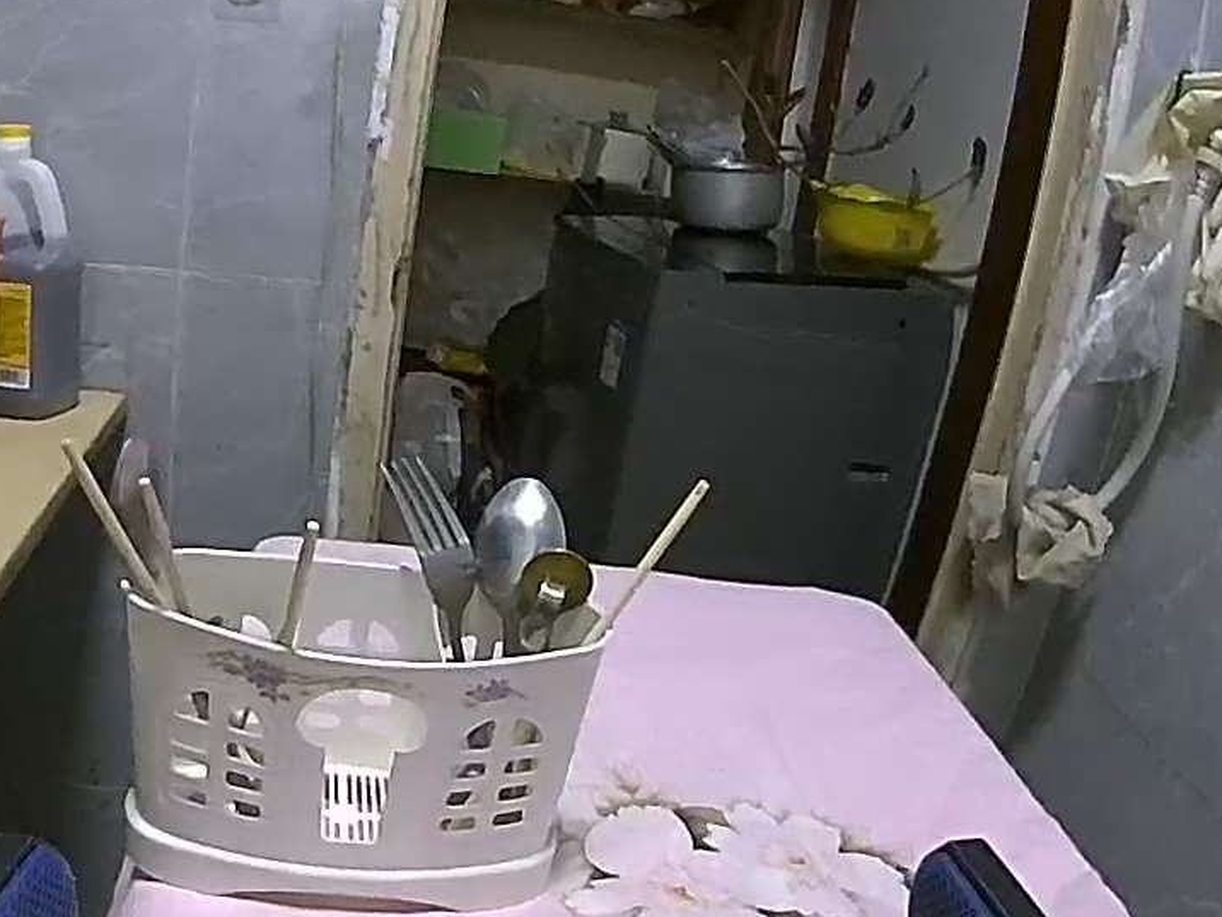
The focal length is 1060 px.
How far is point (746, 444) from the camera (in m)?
1.431
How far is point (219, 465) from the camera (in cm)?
98.7
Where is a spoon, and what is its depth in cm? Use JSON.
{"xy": [524, 521], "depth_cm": 43.0}
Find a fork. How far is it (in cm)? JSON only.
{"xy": [420, 497], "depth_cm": 42.7}
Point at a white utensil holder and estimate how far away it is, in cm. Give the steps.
Pixel: (372, 767)
Edges: (133, 714), (576, 741)
Size in the image = sqrt((576 - 133)**2 + (741 - 714)**2) = 444 px
True size ~ 17.4 cm
Distance from the camera = focal length * true size / size in the image = 1060 * 17.4 / 444 = 41.5 cm
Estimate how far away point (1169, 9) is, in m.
0.853
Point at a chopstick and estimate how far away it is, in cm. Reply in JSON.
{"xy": [116, 528], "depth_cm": 35.1}
